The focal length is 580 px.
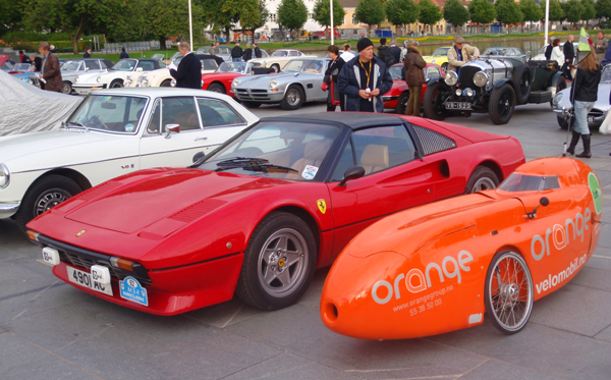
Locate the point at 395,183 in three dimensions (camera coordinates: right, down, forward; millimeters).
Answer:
(747, -51, 4797)

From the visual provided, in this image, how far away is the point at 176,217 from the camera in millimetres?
3779

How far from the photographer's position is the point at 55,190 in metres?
5.84

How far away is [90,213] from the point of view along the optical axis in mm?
4125

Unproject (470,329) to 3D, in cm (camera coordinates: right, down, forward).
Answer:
(105, 89, 368)

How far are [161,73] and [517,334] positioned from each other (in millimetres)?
16377

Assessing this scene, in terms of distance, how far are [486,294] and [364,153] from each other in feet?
5.83

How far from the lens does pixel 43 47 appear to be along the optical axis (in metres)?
11.2

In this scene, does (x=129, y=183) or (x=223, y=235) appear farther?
(x=129, y=183)

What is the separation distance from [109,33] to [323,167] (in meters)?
57.5

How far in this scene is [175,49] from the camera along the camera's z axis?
68.8 metres

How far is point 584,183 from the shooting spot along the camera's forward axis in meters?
4.39

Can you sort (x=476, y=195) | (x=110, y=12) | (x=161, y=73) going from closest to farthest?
1. (x=476, y=195)
2. (x=161, y=73)
3. (x=110, y=12)

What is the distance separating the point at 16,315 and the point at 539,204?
3.71 metres

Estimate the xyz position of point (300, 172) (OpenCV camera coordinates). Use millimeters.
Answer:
(-36, -134, 4492)

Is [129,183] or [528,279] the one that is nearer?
[528,279]

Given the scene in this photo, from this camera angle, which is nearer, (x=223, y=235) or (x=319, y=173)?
(x=223, y=235)

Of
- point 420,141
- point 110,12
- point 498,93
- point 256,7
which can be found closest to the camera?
point 420,141

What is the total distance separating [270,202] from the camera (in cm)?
396

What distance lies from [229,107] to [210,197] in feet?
11.7

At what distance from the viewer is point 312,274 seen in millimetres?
4234

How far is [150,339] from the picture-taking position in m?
3.65

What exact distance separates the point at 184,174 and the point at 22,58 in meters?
30.5
